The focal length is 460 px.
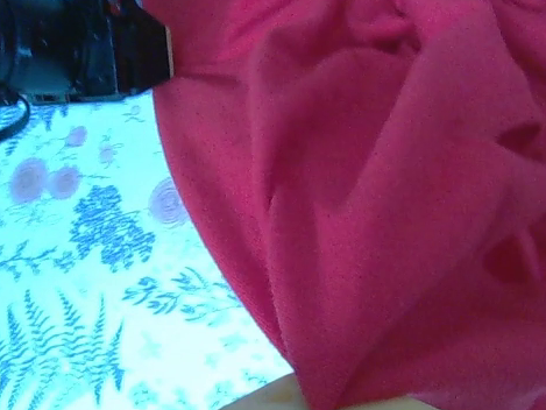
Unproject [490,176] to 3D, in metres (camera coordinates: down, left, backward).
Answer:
(-0.012, -0.089, -0.178)

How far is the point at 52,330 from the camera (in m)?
0.346

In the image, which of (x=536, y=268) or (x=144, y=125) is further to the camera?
(x=144, y=125)

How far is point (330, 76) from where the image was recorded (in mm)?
249

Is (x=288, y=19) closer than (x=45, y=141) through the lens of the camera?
Yes

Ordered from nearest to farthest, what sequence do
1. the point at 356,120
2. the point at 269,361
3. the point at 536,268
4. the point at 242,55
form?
1. the point at 536,268
2. the point at 356,120
3. the point at 269,361
4. the point at 242,55

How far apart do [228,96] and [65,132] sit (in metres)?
0.173

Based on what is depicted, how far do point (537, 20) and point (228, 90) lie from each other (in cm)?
18.8

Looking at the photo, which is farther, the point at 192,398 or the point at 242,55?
the point at 242,55

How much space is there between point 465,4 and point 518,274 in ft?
0.500

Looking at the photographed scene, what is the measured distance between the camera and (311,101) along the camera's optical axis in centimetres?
23.7

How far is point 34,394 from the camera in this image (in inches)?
13.26

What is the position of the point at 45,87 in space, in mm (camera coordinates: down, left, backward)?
(-65, 126, -266)

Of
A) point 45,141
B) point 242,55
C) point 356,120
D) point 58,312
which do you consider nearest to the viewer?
point 356,120

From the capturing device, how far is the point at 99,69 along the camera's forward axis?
27.4 centimetres

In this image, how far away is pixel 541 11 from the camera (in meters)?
0.254

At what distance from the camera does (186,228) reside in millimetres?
323

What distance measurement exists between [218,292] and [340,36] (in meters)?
0.180

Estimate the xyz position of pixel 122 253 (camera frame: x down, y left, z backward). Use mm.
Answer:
(35, 108, -339)

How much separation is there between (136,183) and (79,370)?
13.9cm

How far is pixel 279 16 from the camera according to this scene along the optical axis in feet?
0.997

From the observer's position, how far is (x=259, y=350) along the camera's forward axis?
27.9 centimetres

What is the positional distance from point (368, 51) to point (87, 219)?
241 millimetres
